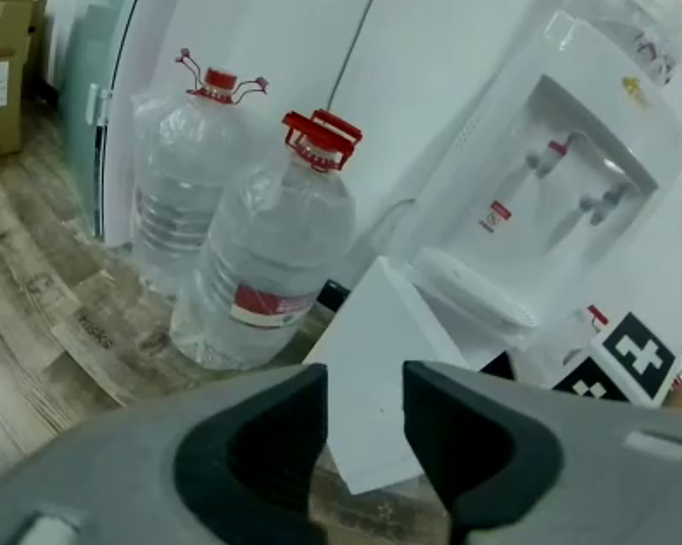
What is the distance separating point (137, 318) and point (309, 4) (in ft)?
2.717

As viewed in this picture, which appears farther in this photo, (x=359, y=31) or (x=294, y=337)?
(x=294, y=337)

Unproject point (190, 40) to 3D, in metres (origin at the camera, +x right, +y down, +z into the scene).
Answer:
(-0.349, -0.495, 0.407)

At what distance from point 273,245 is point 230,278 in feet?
0.384

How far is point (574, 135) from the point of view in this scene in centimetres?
21.5

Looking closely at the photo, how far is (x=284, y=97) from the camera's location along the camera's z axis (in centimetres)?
55.1

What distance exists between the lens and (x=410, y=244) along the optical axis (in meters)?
0.376

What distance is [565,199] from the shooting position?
28.9cm

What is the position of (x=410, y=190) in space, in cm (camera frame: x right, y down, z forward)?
(16.5, -19.6, 59.0)

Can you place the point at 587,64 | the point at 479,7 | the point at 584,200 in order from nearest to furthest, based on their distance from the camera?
the point at 587,64 < the point at 584,200 < the point at 479,7

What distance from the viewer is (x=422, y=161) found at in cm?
54.7

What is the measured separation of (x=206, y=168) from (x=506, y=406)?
0.544 meters

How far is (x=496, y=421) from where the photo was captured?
0.056m

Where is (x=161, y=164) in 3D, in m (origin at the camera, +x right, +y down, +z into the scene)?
(-0.342, -0.192, 0.420)

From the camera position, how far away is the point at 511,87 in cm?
23.3

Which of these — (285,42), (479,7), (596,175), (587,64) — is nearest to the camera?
(587,64)

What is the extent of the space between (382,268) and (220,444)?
0.381 meters

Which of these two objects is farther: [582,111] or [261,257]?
[261,257]

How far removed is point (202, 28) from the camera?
1.330 feet

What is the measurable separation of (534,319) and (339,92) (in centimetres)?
61.6

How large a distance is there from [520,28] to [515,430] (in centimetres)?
70.8

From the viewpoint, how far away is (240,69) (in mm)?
541
